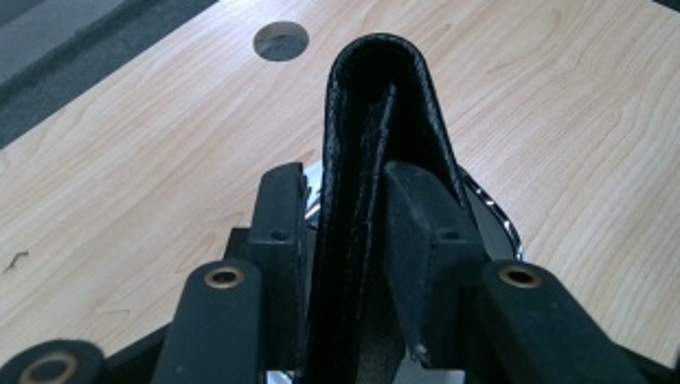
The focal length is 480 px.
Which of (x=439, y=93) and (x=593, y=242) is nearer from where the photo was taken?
(x=593, y=242)

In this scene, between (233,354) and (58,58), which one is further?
(58,58)

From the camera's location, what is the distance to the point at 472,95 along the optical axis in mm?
386

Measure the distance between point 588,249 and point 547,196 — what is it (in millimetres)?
43

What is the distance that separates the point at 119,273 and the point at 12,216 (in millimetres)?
102

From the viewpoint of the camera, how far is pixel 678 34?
414mm

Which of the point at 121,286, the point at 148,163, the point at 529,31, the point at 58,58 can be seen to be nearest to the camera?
the point at 121,286

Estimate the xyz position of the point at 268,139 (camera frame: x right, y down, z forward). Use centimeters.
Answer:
(-5.6, -4.1, 36.6)

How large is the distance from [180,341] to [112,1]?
150.9 cm

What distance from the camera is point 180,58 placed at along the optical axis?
1.334ft

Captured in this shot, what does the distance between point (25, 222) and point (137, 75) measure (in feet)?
0.497

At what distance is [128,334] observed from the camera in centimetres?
29.5

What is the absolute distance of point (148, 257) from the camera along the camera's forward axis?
0.319m

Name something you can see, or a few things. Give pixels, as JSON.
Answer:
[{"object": "black wallet", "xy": [380, 132]}]

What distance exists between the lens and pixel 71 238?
1.067ft

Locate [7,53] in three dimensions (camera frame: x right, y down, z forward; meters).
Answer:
(-0.908, -0.378, 1.205)

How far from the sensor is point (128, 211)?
335mm

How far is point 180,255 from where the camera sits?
1.051ft
